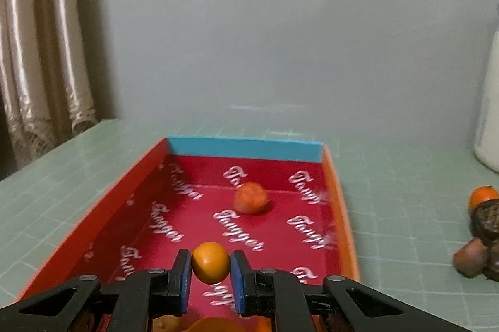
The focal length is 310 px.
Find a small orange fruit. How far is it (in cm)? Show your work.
Location: (210, 262)
Edges: (210, 241), (210, 284)
Span in the image = 284 − 241 = 43 px
True span ≈ 2.0 cm
Depth = focal length × true span ÷ span in the image = 310 × 2.0 ÷ 43 = 14.4 cm
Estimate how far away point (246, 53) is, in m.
0.505
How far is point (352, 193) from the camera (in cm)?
30.4
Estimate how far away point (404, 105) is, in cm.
43.3
